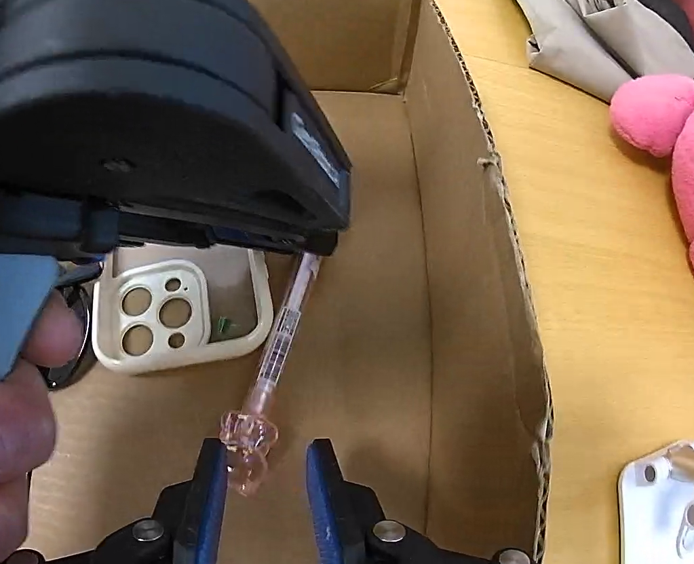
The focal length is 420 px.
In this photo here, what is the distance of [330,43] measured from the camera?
20.8 cm

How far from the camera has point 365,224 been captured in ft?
0.663

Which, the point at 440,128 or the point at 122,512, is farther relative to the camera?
the point at 440,128

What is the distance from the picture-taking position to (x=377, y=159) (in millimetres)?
221

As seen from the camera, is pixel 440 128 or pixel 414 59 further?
pixel 414 59

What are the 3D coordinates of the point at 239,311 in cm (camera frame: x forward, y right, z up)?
(17.4, -4.5, -1.2)

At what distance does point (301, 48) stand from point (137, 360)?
18.5cm

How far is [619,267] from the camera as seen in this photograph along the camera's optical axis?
0.212m

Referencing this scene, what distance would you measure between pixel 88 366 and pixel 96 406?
2.0 cm

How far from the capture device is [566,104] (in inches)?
11.02

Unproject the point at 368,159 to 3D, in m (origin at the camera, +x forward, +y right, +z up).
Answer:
(0.220, 0.013, 0.066)

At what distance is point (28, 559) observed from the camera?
0.048m

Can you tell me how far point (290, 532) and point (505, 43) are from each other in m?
0.396

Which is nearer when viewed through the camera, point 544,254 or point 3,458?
point 3,458

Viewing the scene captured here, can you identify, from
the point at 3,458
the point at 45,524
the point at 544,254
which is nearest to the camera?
the point at 3,458

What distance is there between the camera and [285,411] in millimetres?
160

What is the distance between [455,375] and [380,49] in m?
0.178

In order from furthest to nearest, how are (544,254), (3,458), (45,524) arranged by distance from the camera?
(544,254), (45,524), (3,458)

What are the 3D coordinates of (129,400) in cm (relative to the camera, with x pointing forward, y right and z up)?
(15.5, -9.1, -4.9)

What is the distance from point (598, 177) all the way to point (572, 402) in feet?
0.522

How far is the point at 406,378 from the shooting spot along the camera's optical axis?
17.0 centimetres

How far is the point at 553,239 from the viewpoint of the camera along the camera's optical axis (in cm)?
21.4

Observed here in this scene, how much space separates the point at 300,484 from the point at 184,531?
0.280ft
